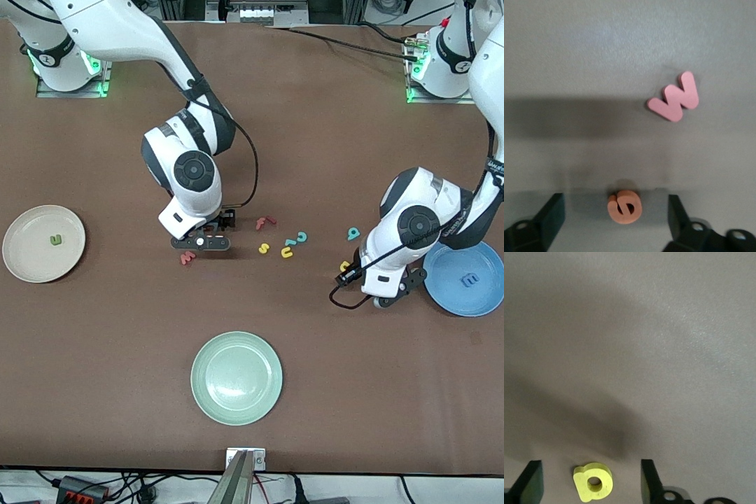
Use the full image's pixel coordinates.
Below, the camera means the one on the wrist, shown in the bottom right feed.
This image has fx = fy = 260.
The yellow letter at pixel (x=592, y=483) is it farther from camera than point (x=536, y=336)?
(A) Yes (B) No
A
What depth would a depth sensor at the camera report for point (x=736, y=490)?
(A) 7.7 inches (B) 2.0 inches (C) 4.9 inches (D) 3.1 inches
A
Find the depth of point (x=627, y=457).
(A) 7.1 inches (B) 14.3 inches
A
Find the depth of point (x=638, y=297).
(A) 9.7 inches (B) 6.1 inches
B
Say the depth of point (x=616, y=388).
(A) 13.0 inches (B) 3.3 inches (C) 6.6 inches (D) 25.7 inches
C
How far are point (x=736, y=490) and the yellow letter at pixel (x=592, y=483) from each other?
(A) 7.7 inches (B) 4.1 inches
B
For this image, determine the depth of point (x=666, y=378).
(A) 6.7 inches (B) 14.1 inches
A
